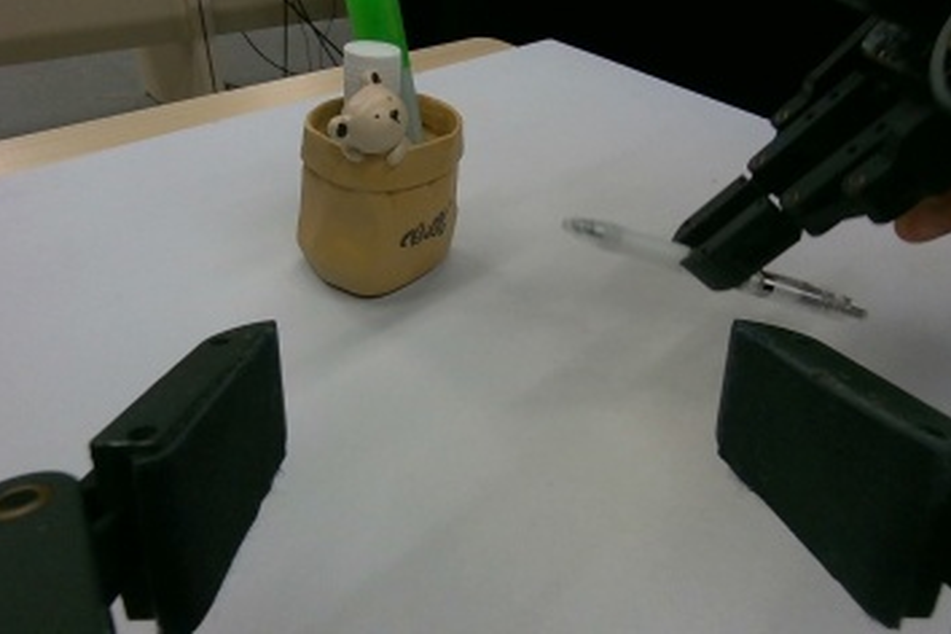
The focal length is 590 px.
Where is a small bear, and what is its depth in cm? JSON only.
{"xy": [366, 130], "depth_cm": 23.2}
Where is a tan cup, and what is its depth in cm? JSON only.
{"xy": [380, 208], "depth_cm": 26.4}
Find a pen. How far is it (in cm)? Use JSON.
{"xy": [616, 237], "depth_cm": 25.8}
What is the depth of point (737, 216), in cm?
23.4
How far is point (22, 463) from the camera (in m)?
0.21
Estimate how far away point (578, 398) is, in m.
0.26
